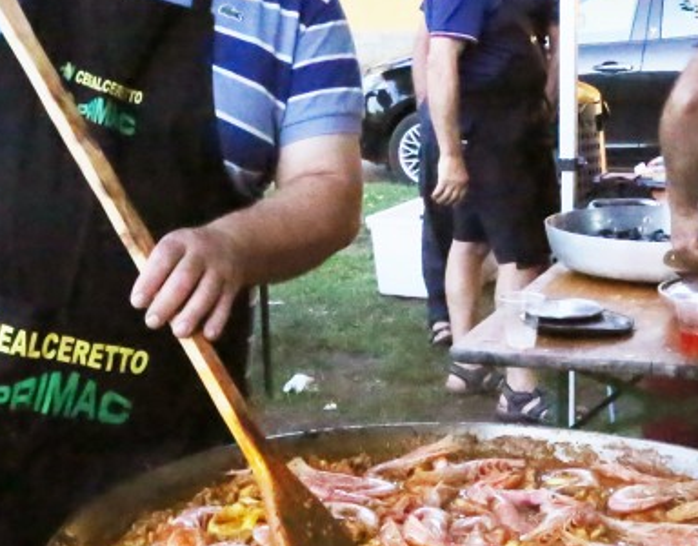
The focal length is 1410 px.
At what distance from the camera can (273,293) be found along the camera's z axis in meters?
7.58

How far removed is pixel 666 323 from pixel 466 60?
256 centimetres

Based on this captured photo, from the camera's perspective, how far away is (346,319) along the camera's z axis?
275 inches

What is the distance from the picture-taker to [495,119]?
5.34m

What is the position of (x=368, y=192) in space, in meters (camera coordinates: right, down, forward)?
(0.14, -0.59, 10.32)

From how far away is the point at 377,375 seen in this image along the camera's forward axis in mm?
6070

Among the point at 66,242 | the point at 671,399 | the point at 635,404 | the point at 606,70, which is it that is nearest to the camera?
the point at 66,242

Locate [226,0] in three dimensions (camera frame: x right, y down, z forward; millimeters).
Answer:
(-181, -402, 2099)

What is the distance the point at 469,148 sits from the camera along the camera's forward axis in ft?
17.7

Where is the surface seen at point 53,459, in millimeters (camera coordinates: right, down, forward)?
(-426, 269, 2087)

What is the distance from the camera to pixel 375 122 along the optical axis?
10906 mm

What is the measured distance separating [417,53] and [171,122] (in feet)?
13.0

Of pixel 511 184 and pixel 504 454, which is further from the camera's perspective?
pixel 511 184

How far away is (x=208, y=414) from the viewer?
2.25 m

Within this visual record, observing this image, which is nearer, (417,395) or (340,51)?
(340,51)

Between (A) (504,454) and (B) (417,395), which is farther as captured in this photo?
(B) (417,395)

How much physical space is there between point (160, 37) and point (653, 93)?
27.8 ft

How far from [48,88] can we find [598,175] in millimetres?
3662

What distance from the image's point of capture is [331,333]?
672cm

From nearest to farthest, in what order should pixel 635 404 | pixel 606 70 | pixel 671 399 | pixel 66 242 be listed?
pixel 66 242, pixel 671 399, pixel 635 404, pixel 606 70

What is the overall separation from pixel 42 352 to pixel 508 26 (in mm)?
3595

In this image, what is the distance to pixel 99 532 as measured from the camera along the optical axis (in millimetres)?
1878

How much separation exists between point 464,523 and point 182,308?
1.63 ft
